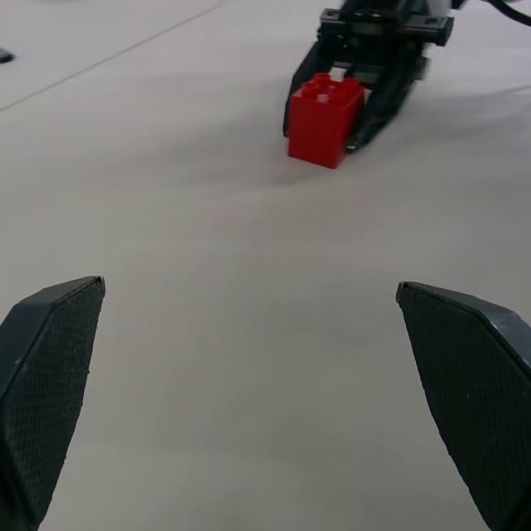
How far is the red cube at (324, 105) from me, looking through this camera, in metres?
The z-distance from the camera to the red cube at (324, 105) is 0.240 metres.
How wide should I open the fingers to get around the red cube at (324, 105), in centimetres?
Edge to edge, the red cube at (324, 105) spans 3.7 centimetres.
